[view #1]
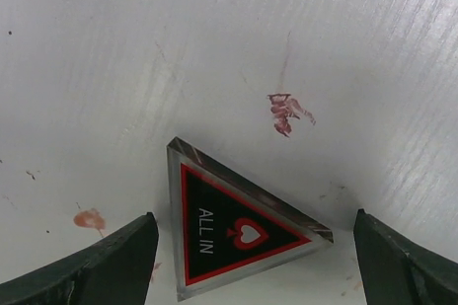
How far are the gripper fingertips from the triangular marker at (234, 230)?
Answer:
0.8 cm
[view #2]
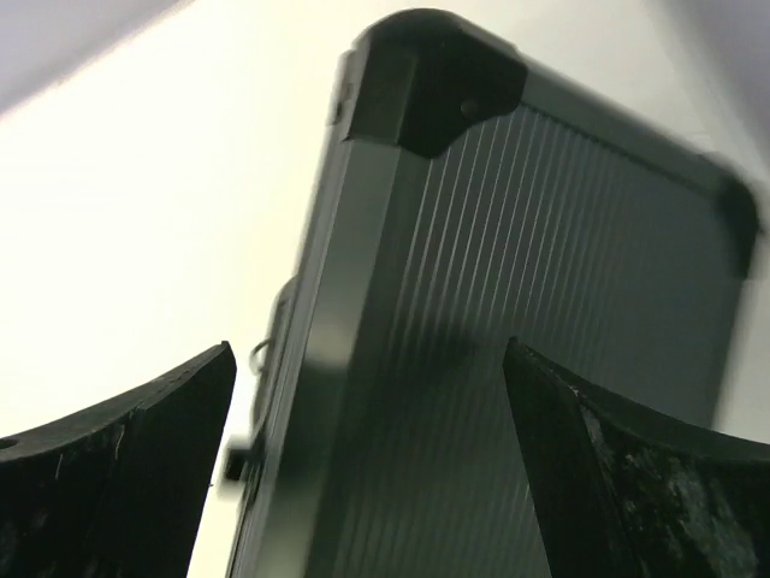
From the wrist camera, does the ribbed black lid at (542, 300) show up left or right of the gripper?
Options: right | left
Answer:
right
